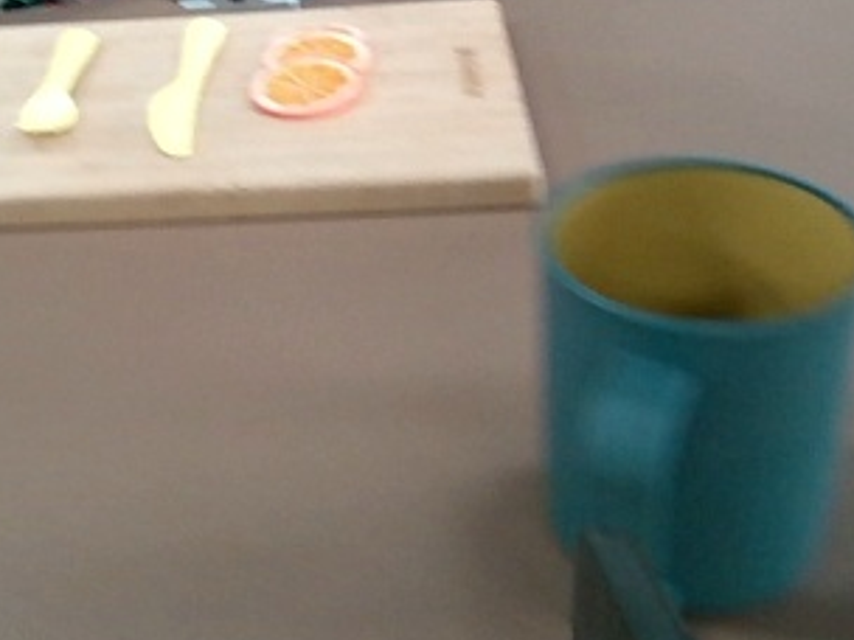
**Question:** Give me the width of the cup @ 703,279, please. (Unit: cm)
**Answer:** Approximately 7.0 cm.

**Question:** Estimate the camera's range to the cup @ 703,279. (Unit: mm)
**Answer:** The camera is 308 mm from the cup @ 703,279.

